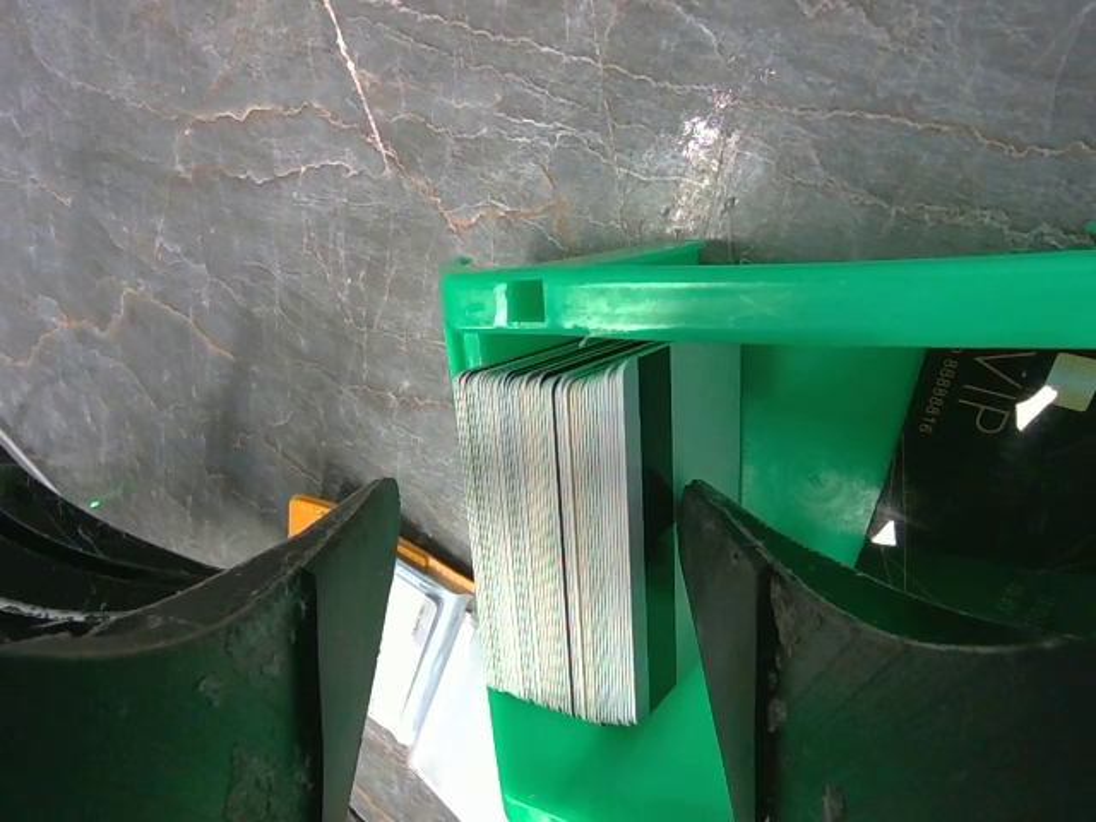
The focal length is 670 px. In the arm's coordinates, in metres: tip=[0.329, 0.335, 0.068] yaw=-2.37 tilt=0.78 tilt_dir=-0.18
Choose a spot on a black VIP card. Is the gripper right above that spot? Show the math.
Black VIP card: at (987, 497)
Spot straight below the gripper: (535, 492)
Offset right in the picture ≈ 0.089 m
Offset up in the picture ≈ -0.003 m
Picture right, in the arm's axes = (cos(yaw), sin(yaw)) = (cos(-2.37), sin(-2.37)) = (-0.717, -0.697)
Picture up, in the arm's axes = (-sin(yaw), cos(yaw)) = (0.697, -0.717)
Move = offset right × picture right + offset up × picture up = 0.089 × (-0.717, -0.697) + (-0.003) × (0.697, -0.717) = (-0.066, -0.060) m
Goal = tip + move = (0.329, 0.335) + (-0.066, -0.060) = (0.263, 0.275) m
Length of the move = √((-0.066)² + (-0.060)²) = 0.089 m
Lined up (within 0.02 m)? 0.089 ≥ 0.02, so no
